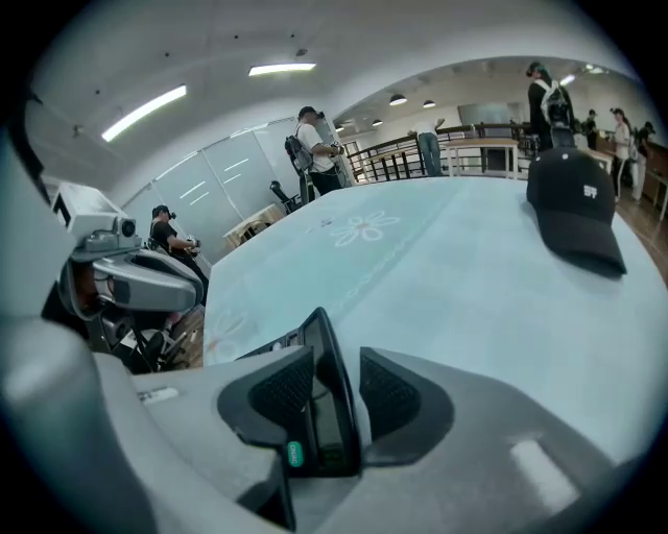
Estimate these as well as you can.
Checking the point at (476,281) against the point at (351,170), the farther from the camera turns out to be the point at (351,170).
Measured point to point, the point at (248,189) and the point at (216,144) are 1.09 m apart.
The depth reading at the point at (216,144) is 2.02 m.
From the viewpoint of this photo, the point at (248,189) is 2.66 m away.
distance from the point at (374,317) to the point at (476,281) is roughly 0.11 m
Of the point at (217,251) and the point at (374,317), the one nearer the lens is the point at (374,317).
